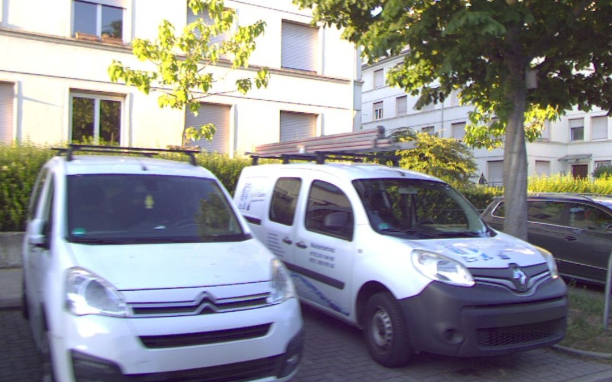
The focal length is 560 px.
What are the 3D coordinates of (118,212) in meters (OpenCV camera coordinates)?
(-1.96, 0.22, 5.79)

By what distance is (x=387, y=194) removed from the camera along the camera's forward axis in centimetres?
698

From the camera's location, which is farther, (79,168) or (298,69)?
(298,69)

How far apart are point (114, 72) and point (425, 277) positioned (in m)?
10.9

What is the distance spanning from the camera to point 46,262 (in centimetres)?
370

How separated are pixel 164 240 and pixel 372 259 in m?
1.84

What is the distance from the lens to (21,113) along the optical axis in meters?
14.9

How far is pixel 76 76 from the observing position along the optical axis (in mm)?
15647

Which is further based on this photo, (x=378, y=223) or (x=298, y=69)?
(x=298, y=69)

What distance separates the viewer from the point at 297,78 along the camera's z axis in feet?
63.9

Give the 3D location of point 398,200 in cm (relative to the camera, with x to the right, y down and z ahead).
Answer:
(115, 12, 700)

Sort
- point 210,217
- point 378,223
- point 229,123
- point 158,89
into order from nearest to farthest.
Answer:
1. point 210,217
2. point 378,223
3. point 158,89
4. point 229,123

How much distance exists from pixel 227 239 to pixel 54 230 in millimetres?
1262

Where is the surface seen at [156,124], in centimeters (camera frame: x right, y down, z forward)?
(-453, -194, 1686)

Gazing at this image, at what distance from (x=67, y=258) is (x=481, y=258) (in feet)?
10.6

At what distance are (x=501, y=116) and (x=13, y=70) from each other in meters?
12.9

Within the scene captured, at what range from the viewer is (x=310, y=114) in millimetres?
19959

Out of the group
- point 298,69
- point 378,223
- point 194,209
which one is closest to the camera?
point 378,223

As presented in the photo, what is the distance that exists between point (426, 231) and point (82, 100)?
668 inches

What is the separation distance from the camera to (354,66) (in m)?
20.8

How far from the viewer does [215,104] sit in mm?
18107

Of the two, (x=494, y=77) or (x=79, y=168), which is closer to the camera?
(x=79, y=168)

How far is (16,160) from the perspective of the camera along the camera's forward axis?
346 inches
